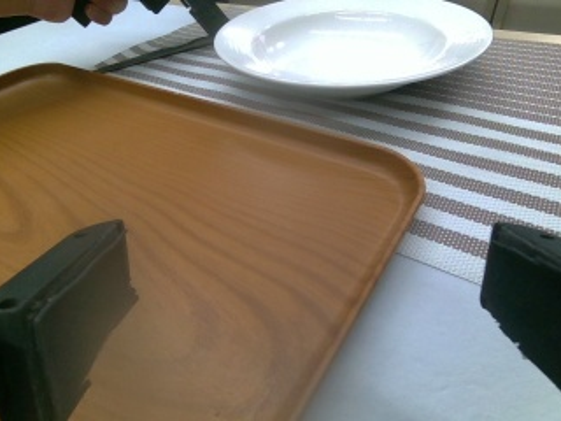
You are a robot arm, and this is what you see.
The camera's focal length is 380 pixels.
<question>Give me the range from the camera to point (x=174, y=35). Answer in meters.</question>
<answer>Roughly 0.427 meters.</answer>
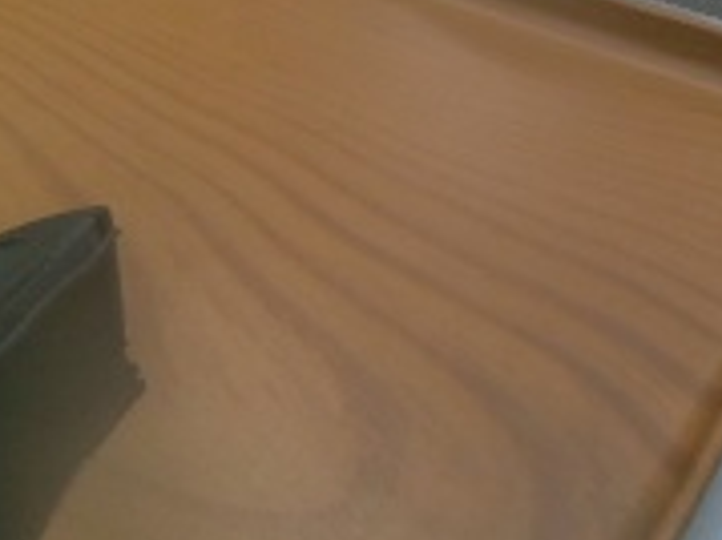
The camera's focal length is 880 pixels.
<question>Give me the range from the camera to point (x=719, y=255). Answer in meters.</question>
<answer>Roughly 0.176 meters.</answer>
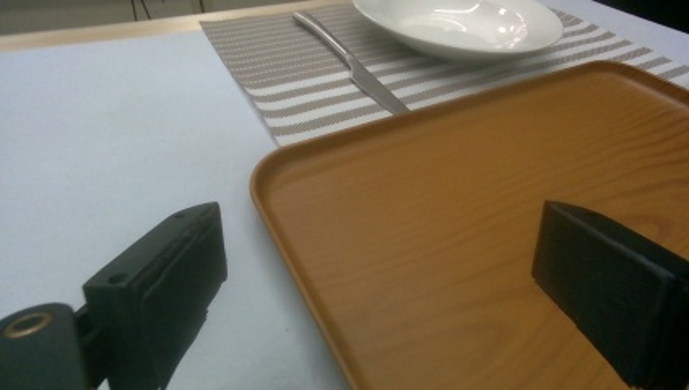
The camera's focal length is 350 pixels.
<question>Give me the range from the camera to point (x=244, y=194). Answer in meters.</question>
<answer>Roughly 0.205 meters.</answer>
